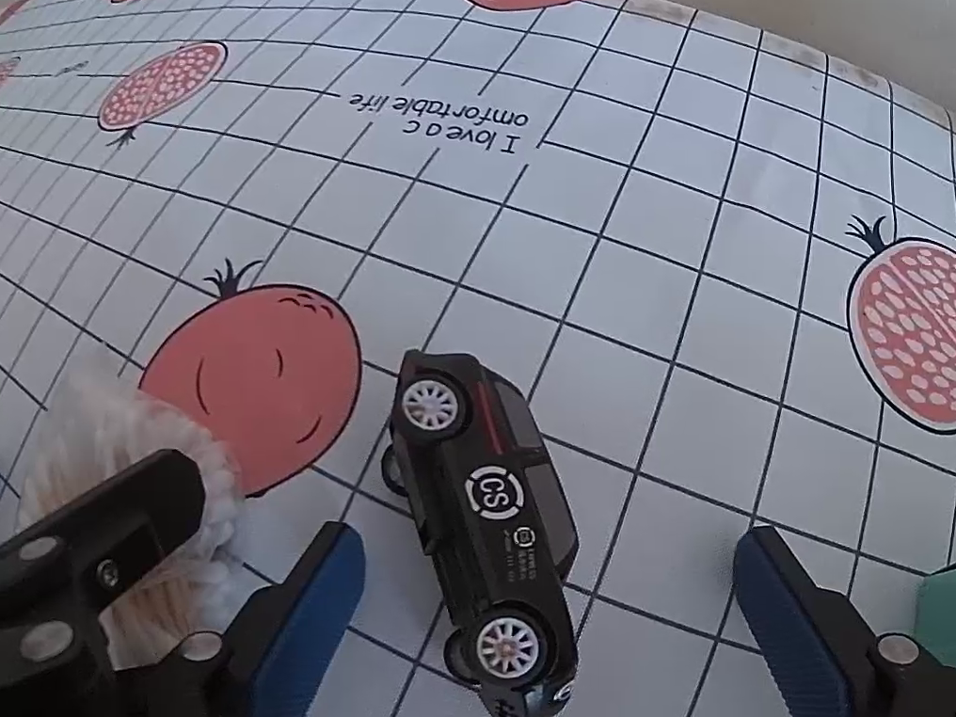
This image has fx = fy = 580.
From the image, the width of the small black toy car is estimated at 27 mm.
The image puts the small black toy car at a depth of 99 mm.
